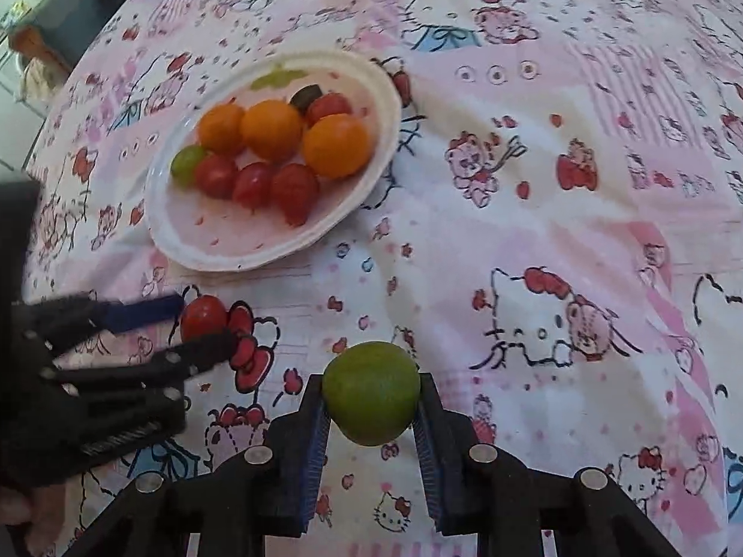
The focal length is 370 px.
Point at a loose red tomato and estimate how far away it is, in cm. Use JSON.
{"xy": [204, 317], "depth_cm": 20.0}
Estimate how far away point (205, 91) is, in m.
0.276
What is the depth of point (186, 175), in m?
0.242
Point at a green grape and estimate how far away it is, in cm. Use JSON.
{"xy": [372, 394], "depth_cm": 10.3}
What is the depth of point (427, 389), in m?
0.105
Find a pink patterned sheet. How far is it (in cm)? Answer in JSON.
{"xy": [596, 193], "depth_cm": 17.2}
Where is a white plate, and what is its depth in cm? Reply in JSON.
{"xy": [266, 253], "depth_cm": 20.3}
